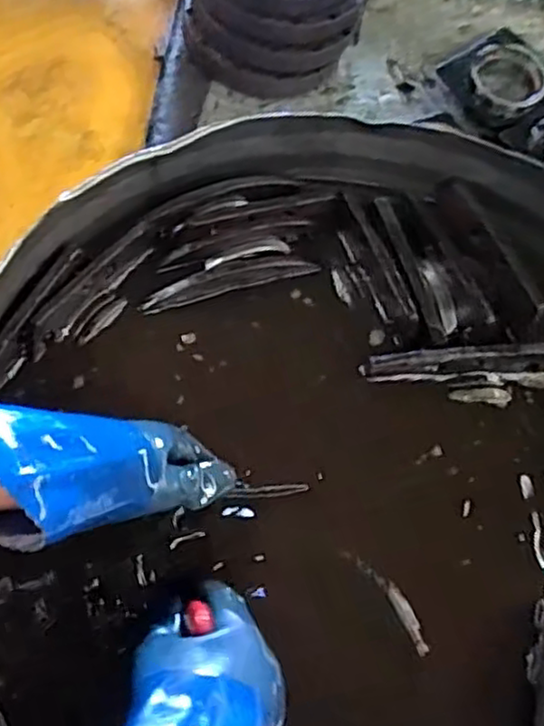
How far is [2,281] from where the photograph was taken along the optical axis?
19.89 inches

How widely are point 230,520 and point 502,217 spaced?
0.34m

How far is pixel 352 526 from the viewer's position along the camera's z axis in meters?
0.52

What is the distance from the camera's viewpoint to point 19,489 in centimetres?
35.0

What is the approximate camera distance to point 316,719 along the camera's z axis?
1.544ft

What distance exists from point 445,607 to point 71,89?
988 millimetres

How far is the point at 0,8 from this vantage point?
1239mm

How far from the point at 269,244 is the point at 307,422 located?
161 mm

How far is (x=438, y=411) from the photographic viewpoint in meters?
0.58

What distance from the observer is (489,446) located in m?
0.57

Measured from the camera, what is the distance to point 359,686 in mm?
484

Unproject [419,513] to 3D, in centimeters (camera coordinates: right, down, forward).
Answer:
(10.1, 11.4, 53.5)

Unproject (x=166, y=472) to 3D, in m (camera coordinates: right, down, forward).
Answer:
(-0.073, 0.075, 0.453)

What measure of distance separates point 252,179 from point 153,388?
0.21 m

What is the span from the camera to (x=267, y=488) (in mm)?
524

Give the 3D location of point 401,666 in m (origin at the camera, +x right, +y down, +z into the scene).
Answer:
(0.084, 0.212, 0.490)
